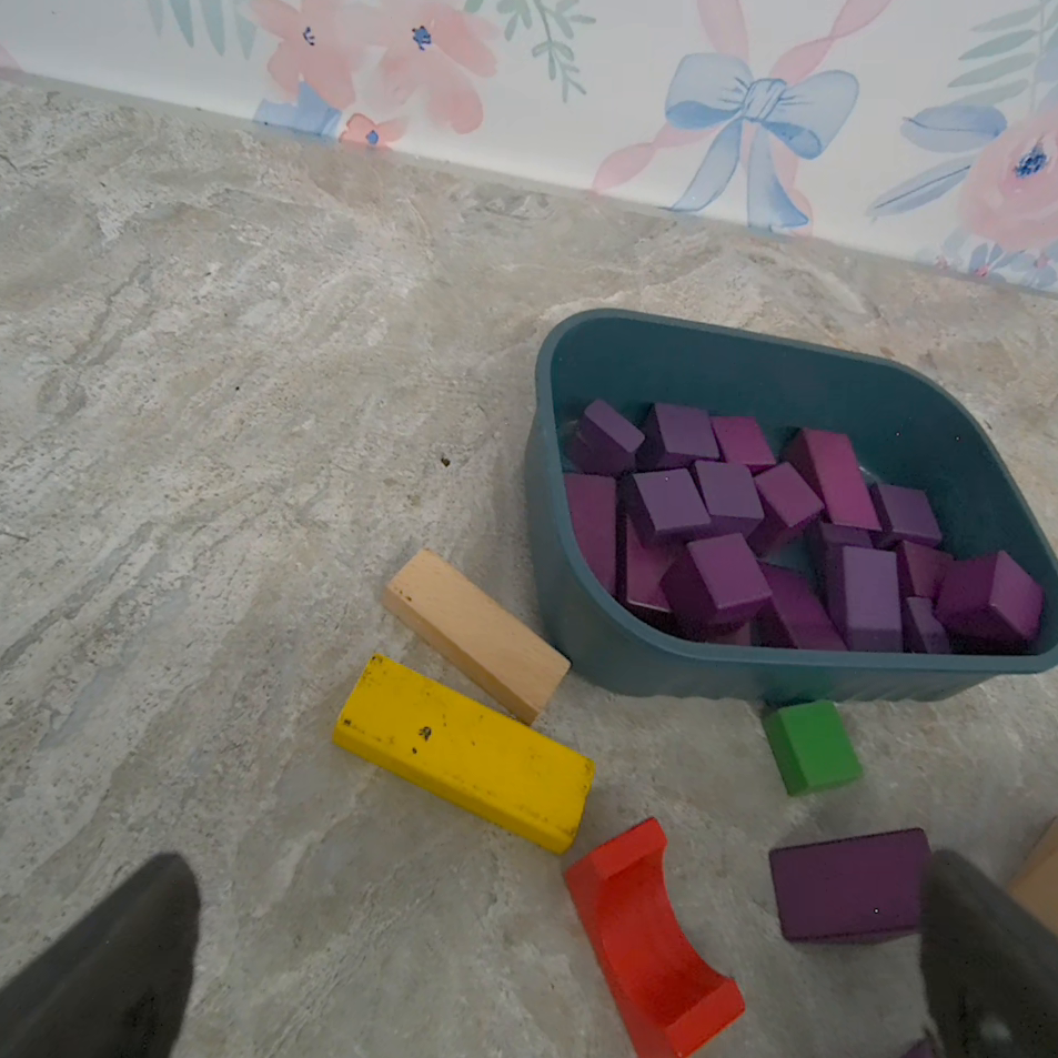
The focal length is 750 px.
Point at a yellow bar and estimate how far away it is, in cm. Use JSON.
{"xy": [410, 725], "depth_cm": 25.9}
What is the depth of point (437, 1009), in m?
0.227
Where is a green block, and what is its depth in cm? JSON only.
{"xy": [816, 762], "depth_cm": 30.1}
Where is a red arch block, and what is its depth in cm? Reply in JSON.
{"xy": [676, 997], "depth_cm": 23.0}
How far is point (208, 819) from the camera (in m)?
0.237
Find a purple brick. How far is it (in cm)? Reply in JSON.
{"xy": [846, 886], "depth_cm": 26.6}
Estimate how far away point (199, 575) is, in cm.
28.1
